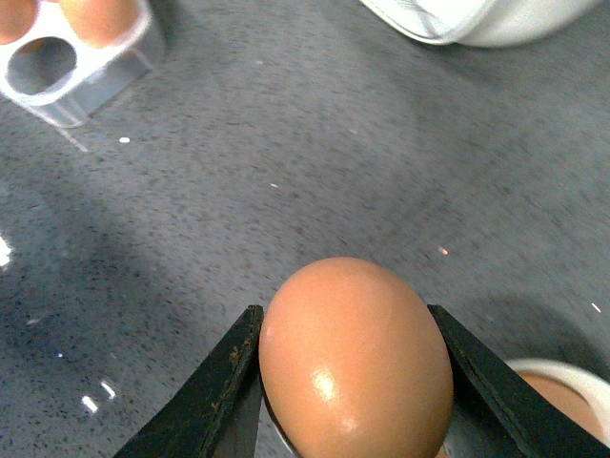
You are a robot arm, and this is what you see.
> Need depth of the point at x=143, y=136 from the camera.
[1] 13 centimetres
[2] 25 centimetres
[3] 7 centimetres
2
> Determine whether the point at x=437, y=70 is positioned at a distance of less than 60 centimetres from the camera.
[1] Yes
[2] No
1
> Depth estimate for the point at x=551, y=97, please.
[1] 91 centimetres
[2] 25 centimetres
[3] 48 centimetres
2
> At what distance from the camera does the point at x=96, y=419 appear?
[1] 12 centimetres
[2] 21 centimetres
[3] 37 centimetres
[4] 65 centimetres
2
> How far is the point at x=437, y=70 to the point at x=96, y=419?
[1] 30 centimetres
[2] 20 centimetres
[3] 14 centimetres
1
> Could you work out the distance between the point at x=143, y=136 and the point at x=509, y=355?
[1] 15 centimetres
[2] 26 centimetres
2
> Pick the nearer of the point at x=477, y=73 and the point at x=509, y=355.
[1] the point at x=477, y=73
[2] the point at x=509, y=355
2
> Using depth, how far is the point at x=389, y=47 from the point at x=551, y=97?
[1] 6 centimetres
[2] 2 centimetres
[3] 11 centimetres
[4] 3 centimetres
3
